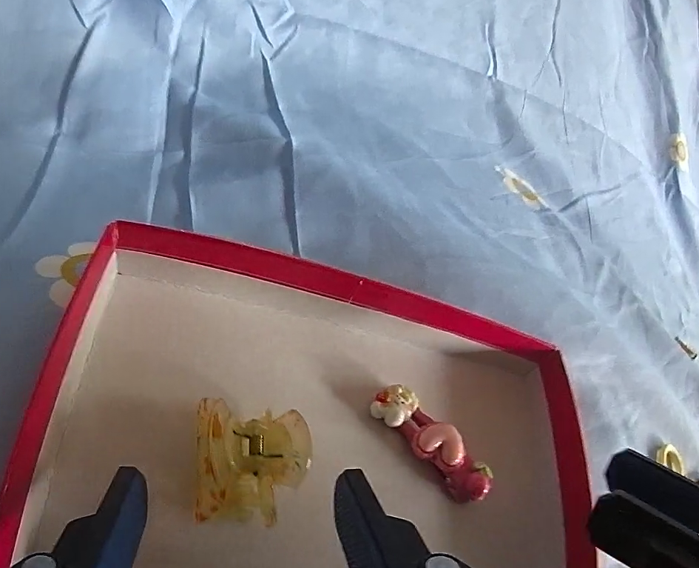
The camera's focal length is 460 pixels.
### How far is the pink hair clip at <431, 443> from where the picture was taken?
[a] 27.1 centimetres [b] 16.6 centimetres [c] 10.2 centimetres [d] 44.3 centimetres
b

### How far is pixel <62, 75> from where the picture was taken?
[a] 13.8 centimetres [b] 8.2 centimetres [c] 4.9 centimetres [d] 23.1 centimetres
d

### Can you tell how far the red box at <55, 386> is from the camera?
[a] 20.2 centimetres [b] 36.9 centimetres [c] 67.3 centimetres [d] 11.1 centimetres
d

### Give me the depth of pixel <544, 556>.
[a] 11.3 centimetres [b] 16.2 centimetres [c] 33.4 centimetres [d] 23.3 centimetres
b

